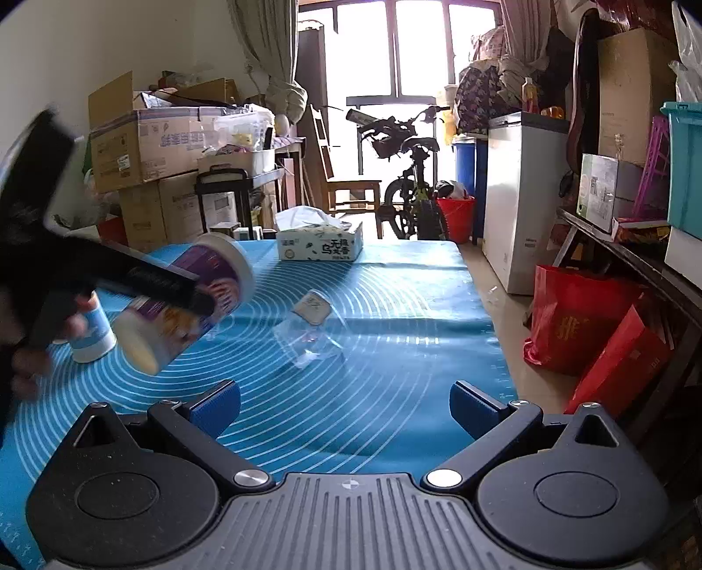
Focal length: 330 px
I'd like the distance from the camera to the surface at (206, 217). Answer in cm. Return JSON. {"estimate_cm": 92.8}
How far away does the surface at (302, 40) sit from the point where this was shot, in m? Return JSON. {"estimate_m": 1.732}
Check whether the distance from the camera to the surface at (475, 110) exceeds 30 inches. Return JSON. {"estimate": true}
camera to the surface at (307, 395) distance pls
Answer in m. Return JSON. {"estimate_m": 0.249}
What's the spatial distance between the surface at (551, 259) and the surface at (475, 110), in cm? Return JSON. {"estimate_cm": 107.0}
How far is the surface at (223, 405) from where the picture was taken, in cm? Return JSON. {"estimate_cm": 11.0}
